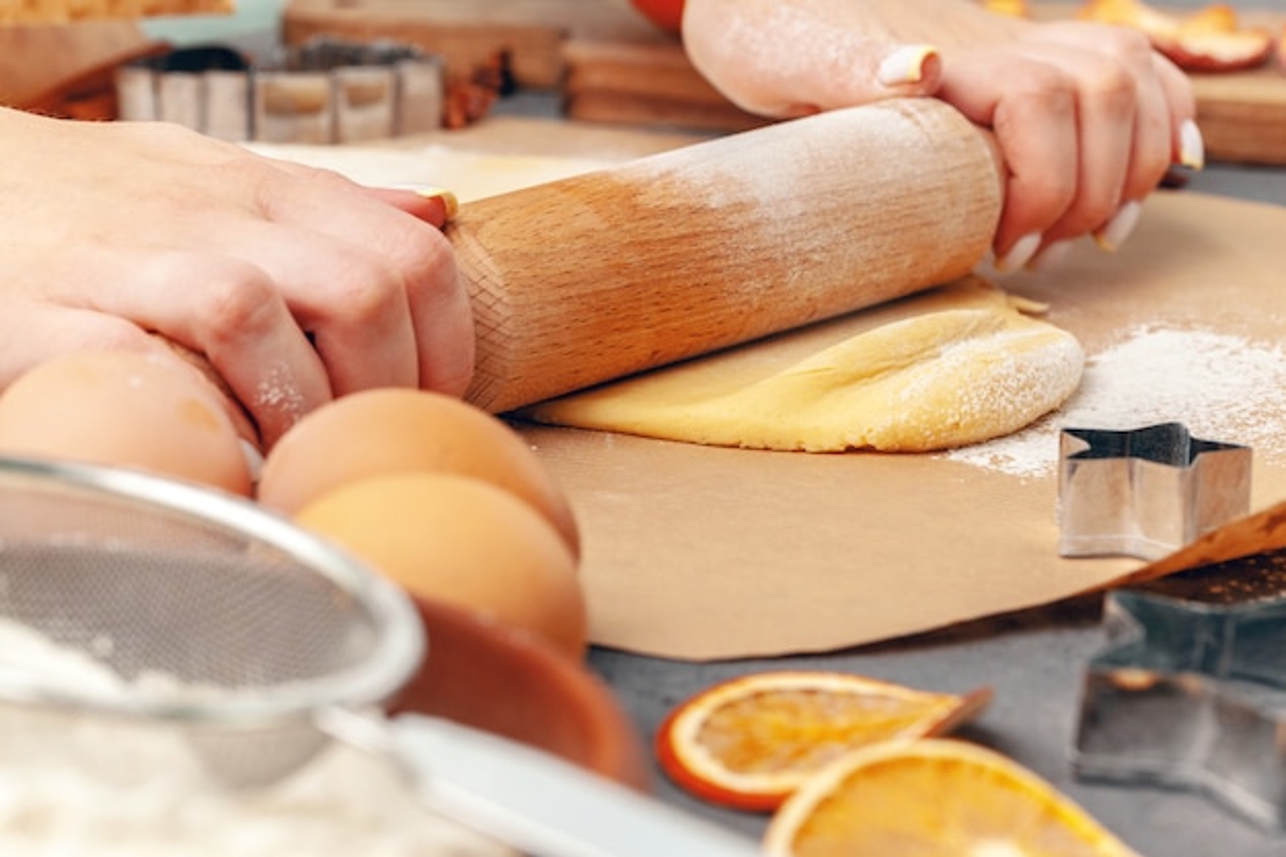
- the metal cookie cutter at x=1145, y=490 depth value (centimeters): 67.8
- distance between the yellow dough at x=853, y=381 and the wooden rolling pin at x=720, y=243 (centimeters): 6.2
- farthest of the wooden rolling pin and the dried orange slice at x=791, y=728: wooden rolling pin
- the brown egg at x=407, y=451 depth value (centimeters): 57.5
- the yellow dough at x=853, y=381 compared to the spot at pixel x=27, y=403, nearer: spot at pixel x=27, y=403
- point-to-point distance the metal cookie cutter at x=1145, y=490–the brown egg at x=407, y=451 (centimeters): 20.3
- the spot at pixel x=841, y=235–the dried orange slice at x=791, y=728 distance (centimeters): 30.1
